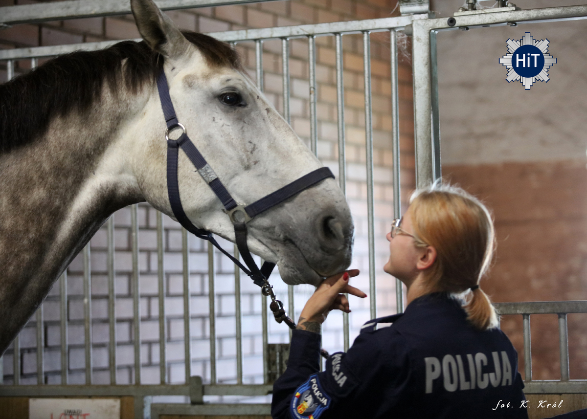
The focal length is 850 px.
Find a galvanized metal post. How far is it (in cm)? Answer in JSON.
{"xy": [341, 141], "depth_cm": 249.9}
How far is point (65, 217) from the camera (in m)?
1.92
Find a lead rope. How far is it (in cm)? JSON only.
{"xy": [282, 311], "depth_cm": 184.0}
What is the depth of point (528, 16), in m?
2.31
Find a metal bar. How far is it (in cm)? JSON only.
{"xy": [17, 337], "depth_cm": 255.1}
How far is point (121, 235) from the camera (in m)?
3.54
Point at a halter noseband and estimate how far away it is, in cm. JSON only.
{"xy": [223, 195], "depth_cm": 190.1}
